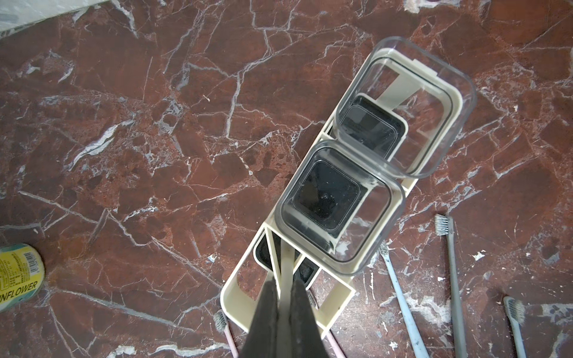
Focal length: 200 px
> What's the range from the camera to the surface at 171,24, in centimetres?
27.8
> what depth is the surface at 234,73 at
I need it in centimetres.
26.8
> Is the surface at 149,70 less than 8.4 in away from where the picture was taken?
no
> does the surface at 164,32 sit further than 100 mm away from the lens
yes
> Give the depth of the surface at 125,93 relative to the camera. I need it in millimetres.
286
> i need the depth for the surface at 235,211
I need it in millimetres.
269
